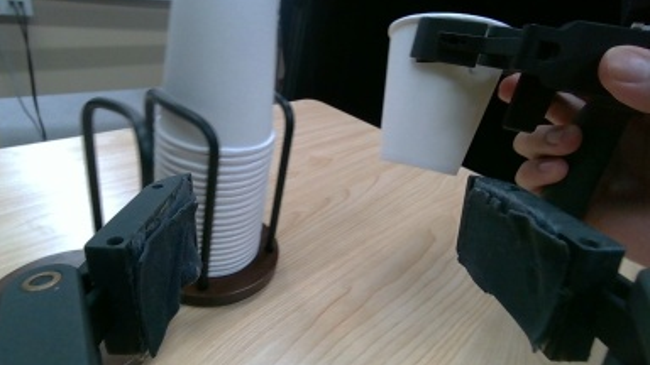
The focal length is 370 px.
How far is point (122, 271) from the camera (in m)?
0.064
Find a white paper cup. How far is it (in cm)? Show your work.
Position in the image: (437, 93)
Endpoints: (385, 86), (490, 97)
Apparent span = √((490 − 385)² + (97 − 86)²) = 106 px
Actual span ≈ 6.2 cm
Distance = focal length × actual span ÷ apparent span = 370 × 6.2 ÷ 106 = 21.6 cm
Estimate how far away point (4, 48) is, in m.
1.163
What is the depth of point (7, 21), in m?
1.134
